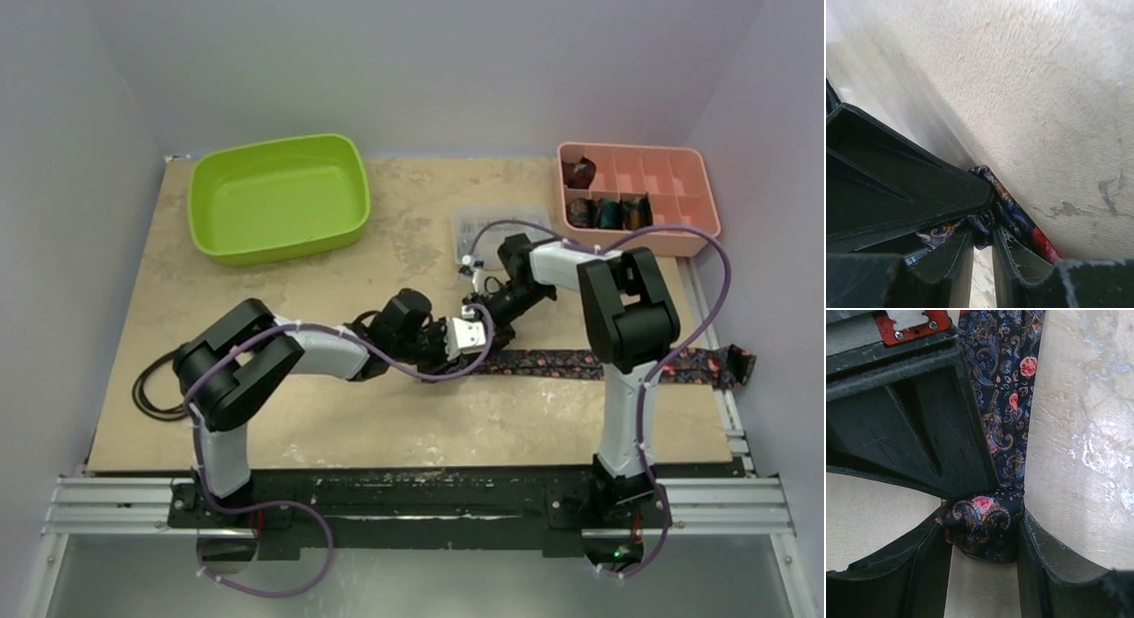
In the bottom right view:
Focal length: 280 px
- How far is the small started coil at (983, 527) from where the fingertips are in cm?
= 2.5
